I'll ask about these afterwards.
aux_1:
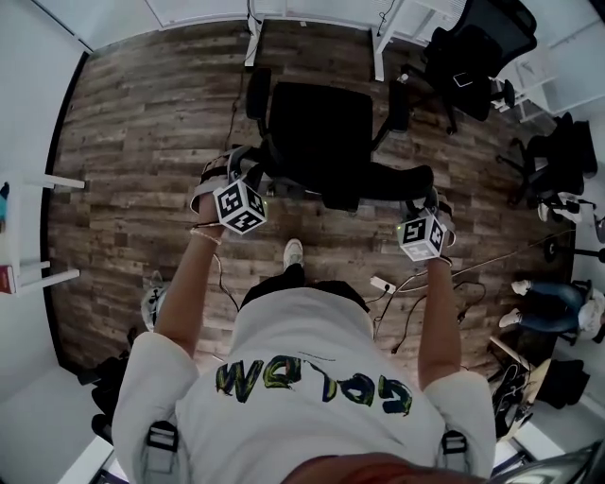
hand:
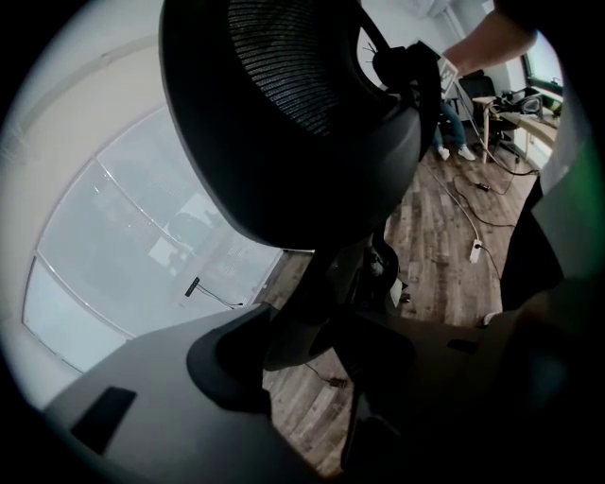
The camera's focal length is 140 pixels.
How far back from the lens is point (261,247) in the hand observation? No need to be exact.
1.8 metres

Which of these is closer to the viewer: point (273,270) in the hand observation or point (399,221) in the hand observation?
Point (399,221) in the hand observation

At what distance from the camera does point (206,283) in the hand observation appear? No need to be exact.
1.3 metres

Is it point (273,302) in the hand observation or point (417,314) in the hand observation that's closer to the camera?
Point (417,314) in the hand observation

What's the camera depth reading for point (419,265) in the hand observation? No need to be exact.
0.9 metres

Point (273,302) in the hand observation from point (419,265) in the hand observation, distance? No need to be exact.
1.4 metres

